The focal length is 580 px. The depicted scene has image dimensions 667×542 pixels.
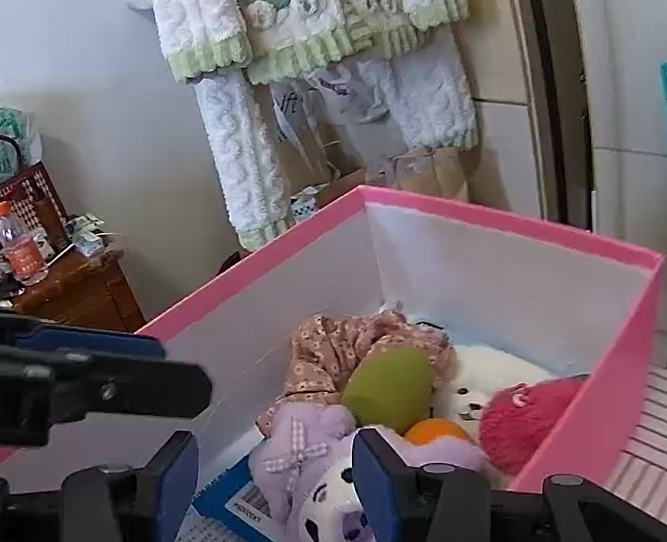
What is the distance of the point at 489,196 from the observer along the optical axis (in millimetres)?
1326

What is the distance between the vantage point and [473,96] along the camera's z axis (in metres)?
1.205

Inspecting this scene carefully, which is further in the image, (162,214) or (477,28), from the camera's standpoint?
(162,214)

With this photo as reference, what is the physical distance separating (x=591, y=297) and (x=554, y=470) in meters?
0.126

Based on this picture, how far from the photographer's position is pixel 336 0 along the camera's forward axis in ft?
2.942

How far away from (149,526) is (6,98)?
1380mm

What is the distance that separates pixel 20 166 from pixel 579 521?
132.5 centimetres

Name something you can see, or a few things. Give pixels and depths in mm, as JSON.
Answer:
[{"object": "purple plush", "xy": [318, 500], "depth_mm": 249}]

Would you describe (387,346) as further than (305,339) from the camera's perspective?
No

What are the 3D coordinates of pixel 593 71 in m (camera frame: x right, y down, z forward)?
(0.452, -0.346, 0.896)

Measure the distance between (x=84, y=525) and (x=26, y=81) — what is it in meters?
1.402

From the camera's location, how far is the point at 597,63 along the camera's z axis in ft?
2.891

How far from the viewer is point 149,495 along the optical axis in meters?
0.092

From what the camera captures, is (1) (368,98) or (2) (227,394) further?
(1) (368,98)

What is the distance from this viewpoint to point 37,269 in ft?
3.374

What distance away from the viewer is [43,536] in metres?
0.079

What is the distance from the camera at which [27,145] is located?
1.159 m

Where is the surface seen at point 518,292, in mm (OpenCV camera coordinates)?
(107, 11, 325)
